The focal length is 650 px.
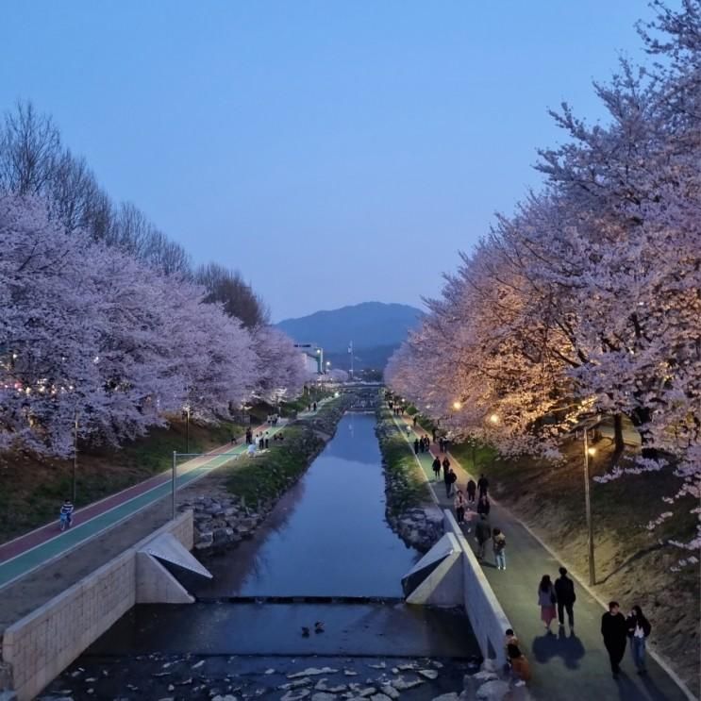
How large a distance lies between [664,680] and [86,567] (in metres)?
14.0

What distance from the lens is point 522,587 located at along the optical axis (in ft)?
54.5

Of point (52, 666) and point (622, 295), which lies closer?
point (622, 295)

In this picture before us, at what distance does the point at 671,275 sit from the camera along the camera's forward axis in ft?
36.5

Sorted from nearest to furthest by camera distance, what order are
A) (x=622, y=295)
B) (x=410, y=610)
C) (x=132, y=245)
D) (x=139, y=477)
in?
(x=622, y=295)
(x=410, y=610)
(x=139, y=477)
(x=132, y=245)

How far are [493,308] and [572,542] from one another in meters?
8.93

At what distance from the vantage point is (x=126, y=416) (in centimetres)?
2917

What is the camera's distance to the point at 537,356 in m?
22.7

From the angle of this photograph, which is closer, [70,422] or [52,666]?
[52,666]

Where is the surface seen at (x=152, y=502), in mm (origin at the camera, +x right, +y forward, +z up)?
(-8122, 26734, -6227)

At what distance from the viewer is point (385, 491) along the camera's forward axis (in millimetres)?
39469

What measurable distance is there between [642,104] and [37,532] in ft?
69.9

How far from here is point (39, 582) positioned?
52.9 ft

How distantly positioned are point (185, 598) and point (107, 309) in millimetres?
14581

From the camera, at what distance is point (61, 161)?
32.4 meters

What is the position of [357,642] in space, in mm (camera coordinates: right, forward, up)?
(172, 17000, -7624)

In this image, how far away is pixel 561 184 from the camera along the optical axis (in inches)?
627

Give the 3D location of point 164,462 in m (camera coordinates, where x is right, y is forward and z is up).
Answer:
(-10.52, 36.91, -6.35)

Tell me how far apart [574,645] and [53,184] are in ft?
98.5

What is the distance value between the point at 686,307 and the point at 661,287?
0.66 metres

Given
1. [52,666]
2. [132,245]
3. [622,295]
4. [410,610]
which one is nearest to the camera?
[622,295]

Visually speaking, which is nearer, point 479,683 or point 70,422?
point 479,683

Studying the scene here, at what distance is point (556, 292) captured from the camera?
19.1 meters
